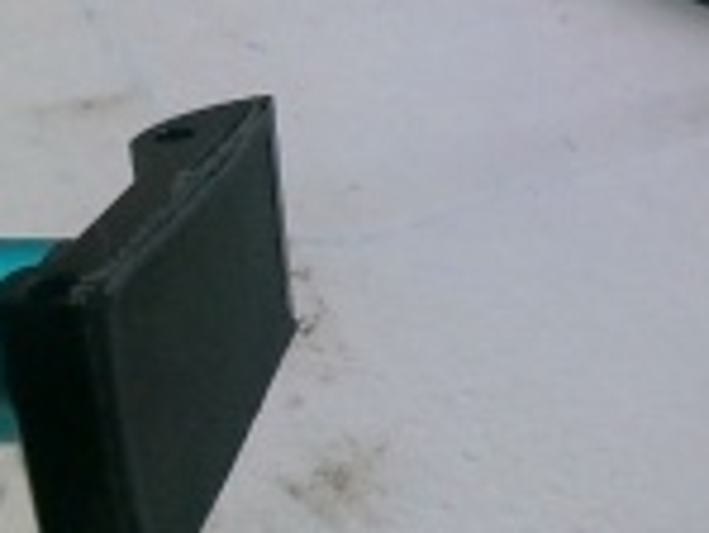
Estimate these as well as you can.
Of the two, the point at <435, 321> and the point at <16, 306>, the one nearest the camera is the point at <16, 306>.
In this image, the depth of the bare board located at <592, 297> is roughly 22.5 centimeters.
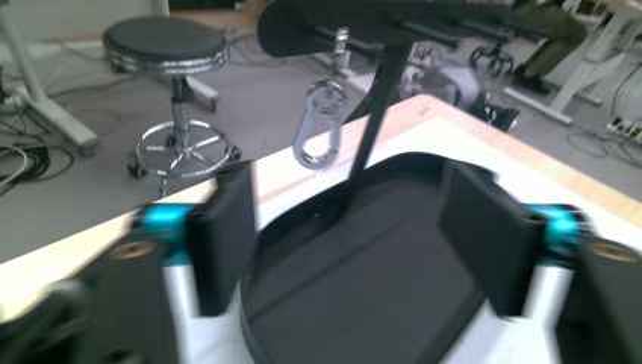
Of the two, the point at <506, 56> and the crossbar located at <364, 23>, the one nearest the camera is the crossbar located at <364, 23>.
In this image, the depth of the point at <193, 160> is roughly 123.1 centimeters.
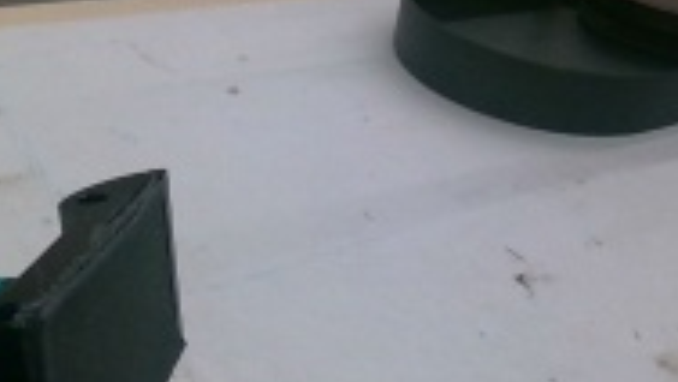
Of the two, the point at <261, 63> and the point at <229, 246>, the one nearest the camera is the point at <229, 246>.
In this image, the depth of the point at <448, 282> is roughly 24.7 centimeters.
